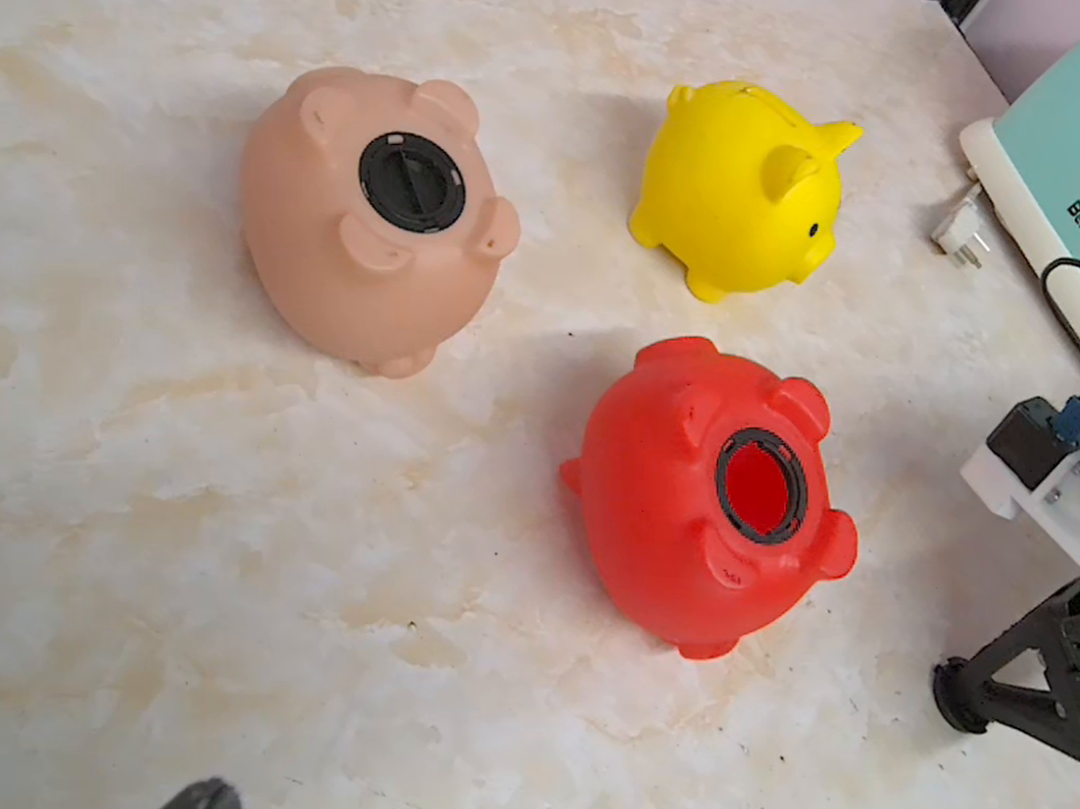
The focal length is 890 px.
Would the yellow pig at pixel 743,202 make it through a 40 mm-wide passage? no
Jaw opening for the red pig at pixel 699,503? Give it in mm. Just about 113 mm.
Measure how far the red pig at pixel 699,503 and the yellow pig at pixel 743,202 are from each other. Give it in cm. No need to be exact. The distance is about 19 cm.
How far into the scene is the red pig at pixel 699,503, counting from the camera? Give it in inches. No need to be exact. I'd say 13 in.
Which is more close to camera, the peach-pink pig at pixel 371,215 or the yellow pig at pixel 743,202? Should be the peach-pink pig.
